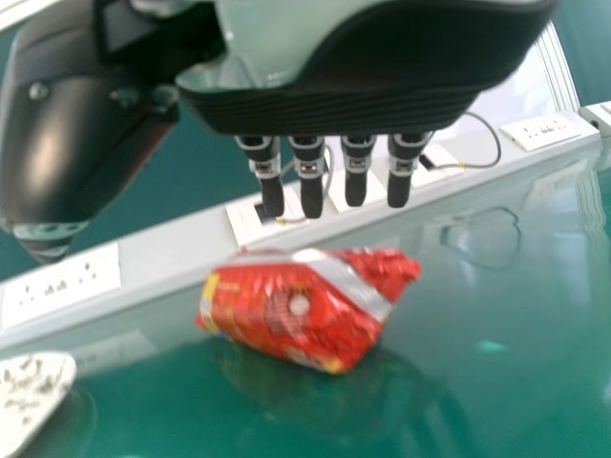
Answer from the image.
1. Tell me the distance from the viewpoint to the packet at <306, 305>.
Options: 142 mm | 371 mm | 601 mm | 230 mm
142 mm
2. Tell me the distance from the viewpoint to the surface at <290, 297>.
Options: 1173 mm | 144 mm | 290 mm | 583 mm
144 mm
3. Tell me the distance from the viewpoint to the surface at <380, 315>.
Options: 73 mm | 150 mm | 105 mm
150 mm
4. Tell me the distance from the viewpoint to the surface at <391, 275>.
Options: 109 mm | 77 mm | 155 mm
155 mm
